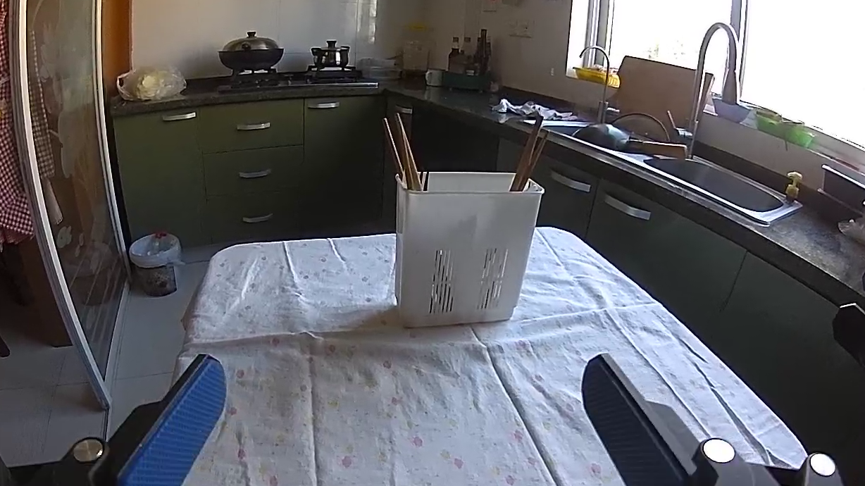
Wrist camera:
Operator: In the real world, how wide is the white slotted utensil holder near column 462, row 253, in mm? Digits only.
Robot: 142
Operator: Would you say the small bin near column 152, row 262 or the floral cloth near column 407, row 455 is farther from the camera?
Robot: small bin
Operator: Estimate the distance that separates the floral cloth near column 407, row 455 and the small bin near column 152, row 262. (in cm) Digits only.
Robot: 169.2
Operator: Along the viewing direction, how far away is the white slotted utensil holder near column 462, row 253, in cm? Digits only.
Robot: 43.6
